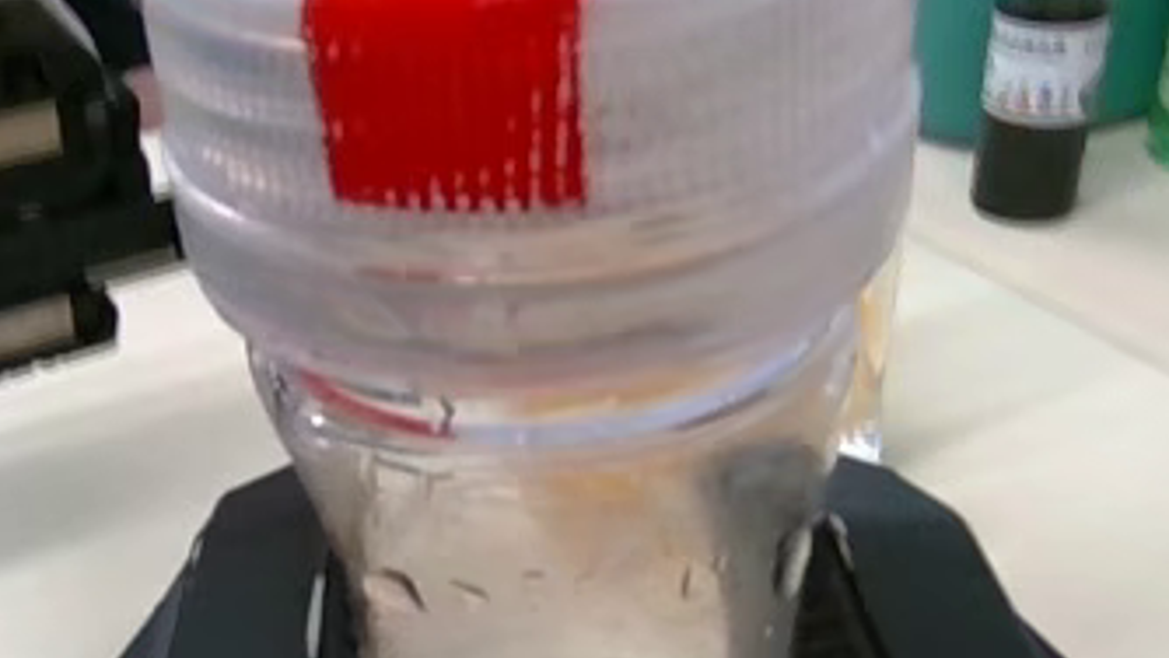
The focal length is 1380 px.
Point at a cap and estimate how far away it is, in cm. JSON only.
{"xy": [530, 36], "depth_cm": 5.6}
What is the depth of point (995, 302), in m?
0.466
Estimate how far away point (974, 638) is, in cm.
6.7
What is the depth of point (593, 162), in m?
0.057
